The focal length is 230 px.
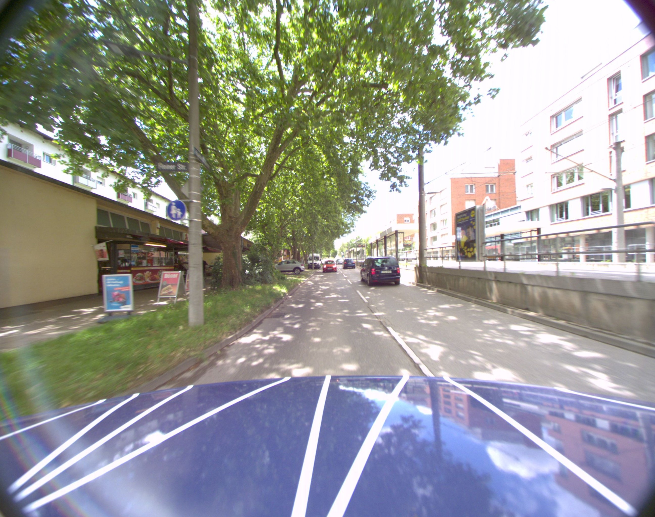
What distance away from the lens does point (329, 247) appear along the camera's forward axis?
73.1m

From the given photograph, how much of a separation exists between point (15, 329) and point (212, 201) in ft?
19.1

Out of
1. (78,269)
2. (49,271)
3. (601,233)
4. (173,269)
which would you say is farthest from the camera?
(601,233)

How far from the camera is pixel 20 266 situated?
6.80 m

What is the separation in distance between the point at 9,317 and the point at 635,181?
106 feet

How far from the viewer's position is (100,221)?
10.0 metres

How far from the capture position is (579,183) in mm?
19528

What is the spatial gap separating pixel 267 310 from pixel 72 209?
832cm

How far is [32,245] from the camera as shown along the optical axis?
7.11m

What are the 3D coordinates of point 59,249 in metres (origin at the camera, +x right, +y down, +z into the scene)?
(-9.26, -0.42, 7.92)

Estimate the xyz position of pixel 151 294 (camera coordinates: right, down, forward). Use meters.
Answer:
(-8.55, 1.59, 11.07)

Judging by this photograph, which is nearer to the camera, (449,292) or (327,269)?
(449,292)

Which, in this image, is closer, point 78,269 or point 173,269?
point 78,269

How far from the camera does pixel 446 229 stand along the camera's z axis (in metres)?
41.8

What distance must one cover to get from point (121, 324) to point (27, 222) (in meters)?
5.18

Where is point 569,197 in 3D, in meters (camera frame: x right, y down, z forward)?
(21.05, -5.53, 20.07)

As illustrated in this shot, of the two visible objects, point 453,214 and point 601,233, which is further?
point 453,214

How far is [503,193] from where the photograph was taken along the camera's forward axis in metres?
39.2

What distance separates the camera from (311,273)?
2751 cm

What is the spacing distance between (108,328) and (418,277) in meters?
12.0

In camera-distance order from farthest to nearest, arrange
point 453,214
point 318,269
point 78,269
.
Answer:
point 453,214 → point 318,269 → point 78,269

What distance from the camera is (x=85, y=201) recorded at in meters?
8.96

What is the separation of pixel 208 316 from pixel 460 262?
27.7 ft
